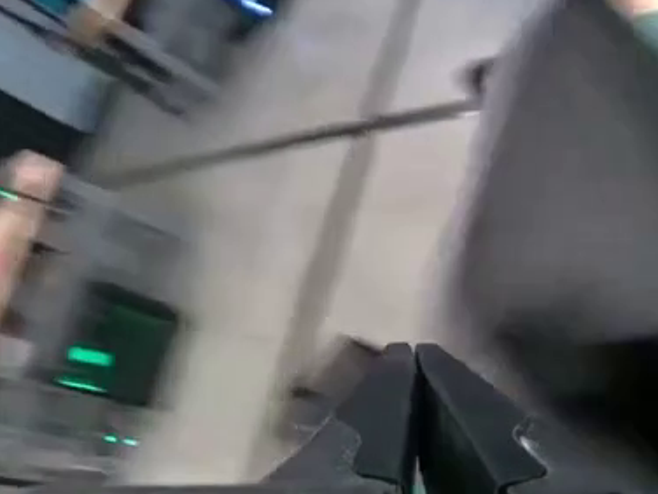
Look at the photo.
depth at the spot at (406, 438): 2.7 inches
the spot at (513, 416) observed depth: 2.9 inches
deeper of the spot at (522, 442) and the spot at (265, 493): the spot at (522, 442)
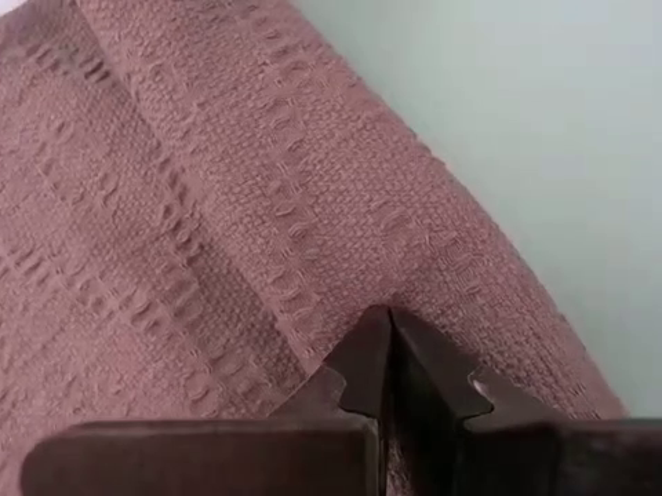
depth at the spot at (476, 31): 5.1 inches
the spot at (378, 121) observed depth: 4.2 inches
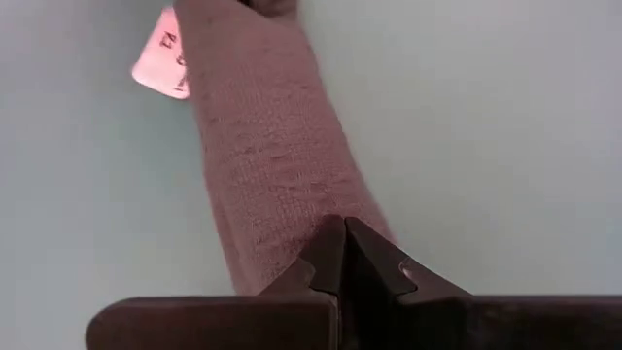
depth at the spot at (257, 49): 5.2 inches
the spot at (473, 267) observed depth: 6.2 inches
